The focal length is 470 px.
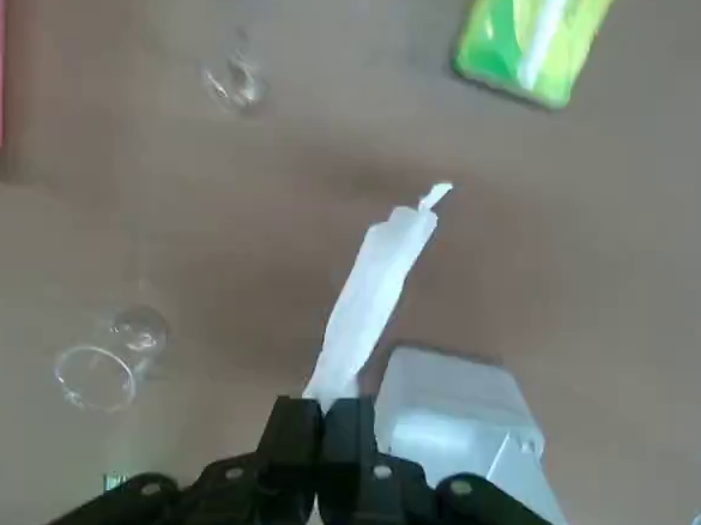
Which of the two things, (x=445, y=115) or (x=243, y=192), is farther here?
(x=243, y=192)

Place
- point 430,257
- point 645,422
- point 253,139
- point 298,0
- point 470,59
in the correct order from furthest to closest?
point 645,422 → point 430,257 → point 253,139 → point 298,0 → point 470,59

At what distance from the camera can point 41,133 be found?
1.513 ft

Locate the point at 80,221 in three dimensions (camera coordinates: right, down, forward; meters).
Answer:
(-0.287, -0.044, 0.493)

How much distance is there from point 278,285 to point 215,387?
16.4 cm

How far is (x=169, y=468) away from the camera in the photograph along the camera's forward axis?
0.617 meters

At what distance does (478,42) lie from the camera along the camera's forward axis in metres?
0.360

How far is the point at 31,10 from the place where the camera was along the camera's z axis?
421 millimetres

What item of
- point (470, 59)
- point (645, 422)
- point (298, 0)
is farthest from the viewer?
point (645, 422)

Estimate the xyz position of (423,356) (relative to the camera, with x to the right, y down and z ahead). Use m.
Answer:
(0.082, 0.106, 0.518)

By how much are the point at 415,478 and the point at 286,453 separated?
1.22 inches

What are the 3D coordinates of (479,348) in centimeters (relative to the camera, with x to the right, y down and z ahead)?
(14.7, 9.7, 52.2)

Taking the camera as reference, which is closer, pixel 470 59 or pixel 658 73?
pixel 470 59

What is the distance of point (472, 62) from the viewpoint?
369 millimetres

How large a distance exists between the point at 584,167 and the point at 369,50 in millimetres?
230

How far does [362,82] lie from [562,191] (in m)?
0.220

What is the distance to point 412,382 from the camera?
0.465 meters

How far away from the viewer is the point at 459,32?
0.408 meters

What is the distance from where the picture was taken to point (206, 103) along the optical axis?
0.442 m

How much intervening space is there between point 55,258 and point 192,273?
0.505 feet

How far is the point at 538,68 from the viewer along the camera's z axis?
0.350 metres

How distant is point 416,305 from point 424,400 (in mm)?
108

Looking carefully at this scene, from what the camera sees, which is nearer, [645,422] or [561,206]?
[561,206]
